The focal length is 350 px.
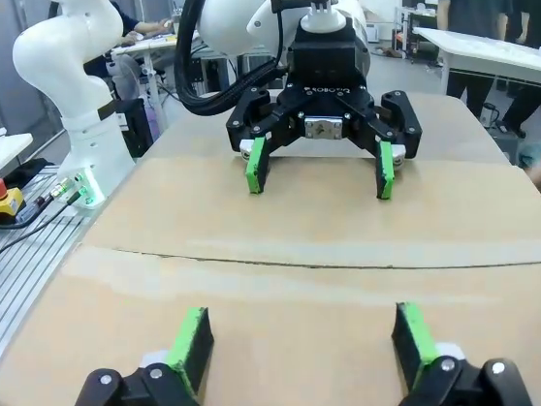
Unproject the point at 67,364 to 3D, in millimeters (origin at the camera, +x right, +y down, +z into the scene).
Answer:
(-102, 80, 144)

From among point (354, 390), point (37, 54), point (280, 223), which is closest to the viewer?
point (354, 390)

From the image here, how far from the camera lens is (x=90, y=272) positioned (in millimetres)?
197

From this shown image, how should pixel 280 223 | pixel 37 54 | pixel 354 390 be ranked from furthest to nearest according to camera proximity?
pixel 37 54 → pixel 280 223 → pixel 354 390

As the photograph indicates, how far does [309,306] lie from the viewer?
0.574 feet

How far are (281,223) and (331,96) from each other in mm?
103

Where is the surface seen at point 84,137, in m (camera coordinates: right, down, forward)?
(-0.404, -0.145, 0.691)

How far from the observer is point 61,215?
73.7 centimetres

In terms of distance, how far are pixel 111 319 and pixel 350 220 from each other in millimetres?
153

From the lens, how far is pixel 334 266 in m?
0.19

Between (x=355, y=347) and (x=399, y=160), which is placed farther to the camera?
(x=399, y=160)

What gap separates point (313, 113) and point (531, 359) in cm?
21.1

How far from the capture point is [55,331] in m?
0.16

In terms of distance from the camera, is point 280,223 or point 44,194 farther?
point 44,194

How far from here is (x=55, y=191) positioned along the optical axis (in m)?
0.69

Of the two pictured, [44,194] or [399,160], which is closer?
[399,160]

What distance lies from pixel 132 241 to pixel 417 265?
175mm

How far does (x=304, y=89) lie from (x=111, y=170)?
0.63 metres

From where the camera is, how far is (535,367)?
126mm

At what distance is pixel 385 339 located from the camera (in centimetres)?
15.4

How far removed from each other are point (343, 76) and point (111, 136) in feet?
2.11

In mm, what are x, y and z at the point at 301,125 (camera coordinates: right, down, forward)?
(22, -57, 253)

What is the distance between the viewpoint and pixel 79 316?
0.560ft
